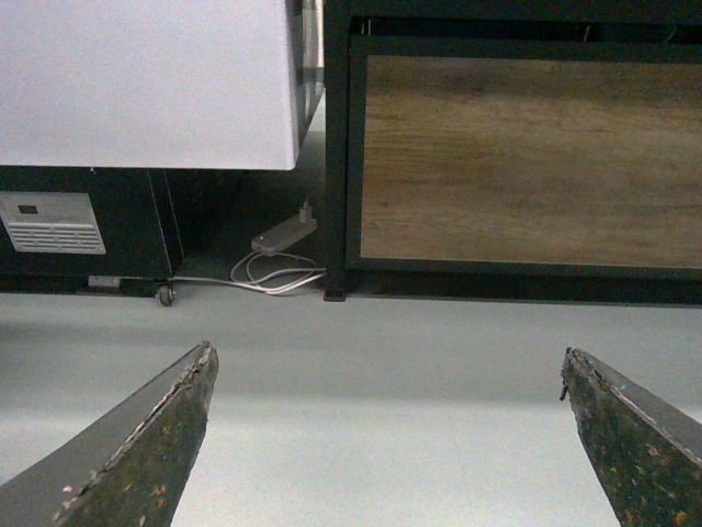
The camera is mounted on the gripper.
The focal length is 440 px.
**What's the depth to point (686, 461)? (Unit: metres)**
Approximately 0.067 m.

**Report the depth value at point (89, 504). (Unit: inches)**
About 2.3 in from the camera.

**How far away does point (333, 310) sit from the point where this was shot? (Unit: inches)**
I'd say 39.0 in.

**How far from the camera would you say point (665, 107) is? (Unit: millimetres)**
Point (665, 107) sits about 777 mm away.

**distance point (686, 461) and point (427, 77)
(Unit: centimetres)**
~78.2 cm

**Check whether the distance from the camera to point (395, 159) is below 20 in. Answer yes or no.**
No

